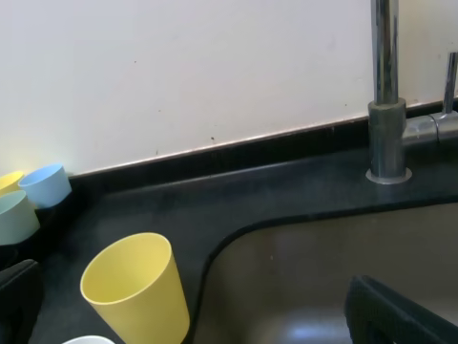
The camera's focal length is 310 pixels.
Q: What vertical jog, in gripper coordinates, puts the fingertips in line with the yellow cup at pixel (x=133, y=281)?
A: It's 14.3 cm down in the gripper's frame.
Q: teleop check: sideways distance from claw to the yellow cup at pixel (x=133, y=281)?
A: Just about 5.8 cm to the left.
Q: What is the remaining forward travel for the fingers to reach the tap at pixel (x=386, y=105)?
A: Estimated 27.9 cm.
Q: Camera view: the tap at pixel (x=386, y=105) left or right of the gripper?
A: Right.
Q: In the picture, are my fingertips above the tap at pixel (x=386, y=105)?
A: Nope.
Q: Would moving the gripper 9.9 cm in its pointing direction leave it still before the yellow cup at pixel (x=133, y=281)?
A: Yep
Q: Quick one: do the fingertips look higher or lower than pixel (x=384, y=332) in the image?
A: The fingertips are higher in the image.
